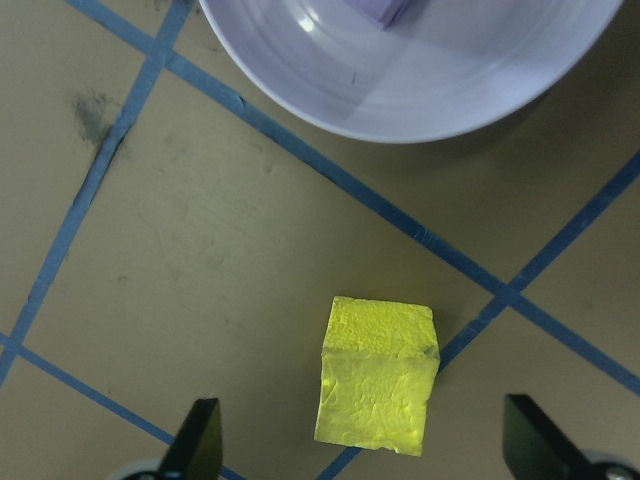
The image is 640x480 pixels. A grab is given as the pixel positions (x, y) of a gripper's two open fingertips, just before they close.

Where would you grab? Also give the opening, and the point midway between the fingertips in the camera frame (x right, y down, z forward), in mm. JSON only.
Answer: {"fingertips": [[307, 357], [441, 377]], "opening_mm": 78, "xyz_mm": [28, 75, 267]}

